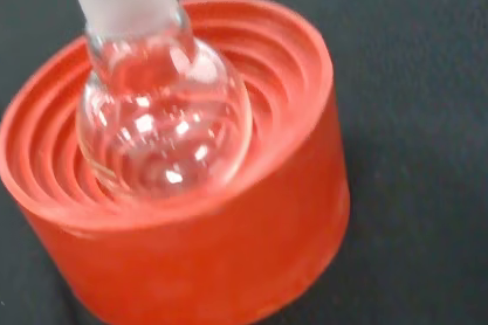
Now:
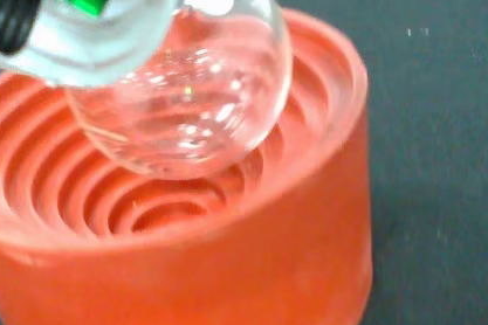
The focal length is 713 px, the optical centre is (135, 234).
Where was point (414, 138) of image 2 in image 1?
[391, 82]
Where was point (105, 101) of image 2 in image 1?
moved
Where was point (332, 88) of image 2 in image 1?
[307, 70]
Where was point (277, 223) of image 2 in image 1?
[262, 192]
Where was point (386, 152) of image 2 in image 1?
[366, 97]
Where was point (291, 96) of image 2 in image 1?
[276, 73]
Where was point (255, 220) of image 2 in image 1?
[245, 192]
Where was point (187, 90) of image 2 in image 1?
moved
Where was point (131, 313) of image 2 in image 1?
[158, 263]
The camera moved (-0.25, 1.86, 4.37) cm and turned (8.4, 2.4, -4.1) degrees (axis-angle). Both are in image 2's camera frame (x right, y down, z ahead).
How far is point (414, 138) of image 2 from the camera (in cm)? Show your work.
In image 1: (391, 82)
Lens distortion: small
Without the rotation = (391, 82) rotated by (-8.4, -2.4, 4.1) degrees = (360, 207)
Disparity in y = 207 − 138 = 69 px
Pixels from centre = 207 − 234 = -27 px
Depth = (focal length × move down − pixels from centre × move ahead) ÷ disparity = (713 × 1.86 − (-27) × 4.37) ÷ 69 = (1326.18 − (-117.99)) ÷ 69 = 1444.17 ÷ 69 = 20.9 cm
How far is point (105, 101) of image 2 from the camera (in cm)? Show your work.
In image 1: it moved, so can't triangulate
Depth ≈ 14.5 cm
